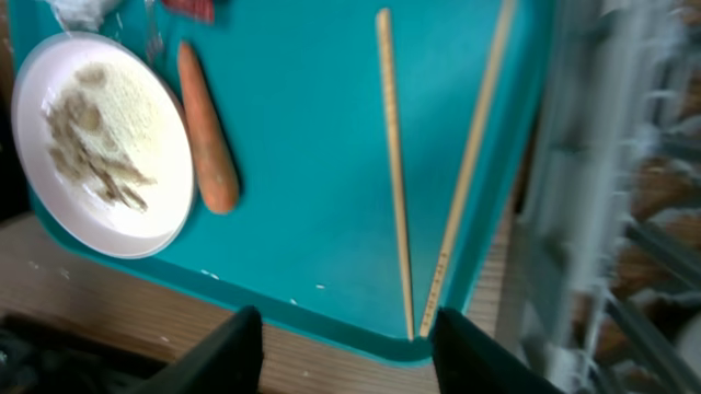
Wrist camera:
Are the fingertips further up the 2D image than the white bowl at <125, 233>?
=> No.
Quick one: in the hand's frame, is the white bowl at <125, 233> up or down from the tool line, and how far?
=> The gripper should go 10.0 cm down.
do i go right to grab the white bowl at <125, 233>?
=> No
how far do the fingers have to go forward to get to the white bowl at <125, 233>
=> About 21.5 cm, forward only.
